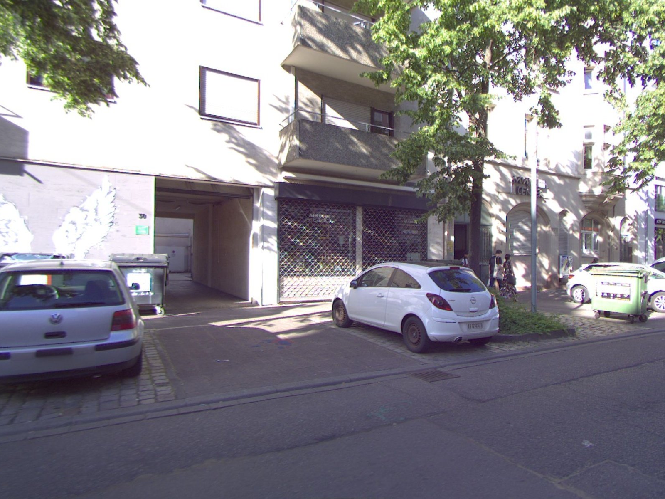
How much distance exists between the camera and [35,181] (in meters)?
9.76

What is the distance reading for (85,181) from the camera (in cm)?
1020

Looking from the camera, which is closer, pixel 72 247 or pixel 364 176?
pixel 72 247

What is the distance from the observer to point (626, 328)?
867 centimetres

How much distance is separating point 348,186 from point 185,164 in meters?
4.91

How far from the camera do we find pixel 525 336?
771cm

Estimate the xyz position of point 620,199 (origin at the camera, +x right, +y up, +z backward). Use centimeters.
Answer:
(1578, 263, -2178)

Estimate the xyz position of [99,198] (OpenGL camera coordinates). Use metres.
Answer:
(-5.74, 1.20, -10.36)

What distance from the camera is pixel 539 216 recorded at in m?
18.9

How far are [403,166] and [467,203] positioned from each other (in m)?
2.11

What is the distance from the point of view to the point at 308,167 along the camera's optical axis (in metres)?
13.0

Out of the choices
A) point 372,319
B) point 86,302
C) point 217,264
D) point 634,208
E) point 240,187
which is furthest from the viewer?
point 634,208

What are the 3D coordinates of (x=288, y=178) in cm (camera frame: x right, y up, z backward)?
(-134, 210, -1269)

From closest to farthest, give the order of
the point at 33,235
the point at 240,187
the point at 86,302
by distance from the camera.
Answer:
1. the point at 86,302
2. the point at 33,235
3. the point at 240,187

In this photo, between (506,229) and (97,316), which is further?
(506,229)

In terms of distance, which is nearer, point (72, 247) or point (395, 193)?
point (72, 247)

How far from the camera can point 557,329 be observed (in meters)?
8.23

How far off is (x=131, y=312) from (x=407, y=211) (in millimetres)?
11190

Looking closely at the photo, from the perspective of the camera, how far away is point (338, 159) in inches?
469

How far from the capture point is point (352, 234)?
13572 millimetres

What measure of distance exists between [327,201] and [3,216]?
26.7 feet

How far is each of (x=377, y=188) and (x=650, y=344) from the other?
357 inches

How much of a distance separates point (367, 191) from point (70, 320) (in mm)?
10271
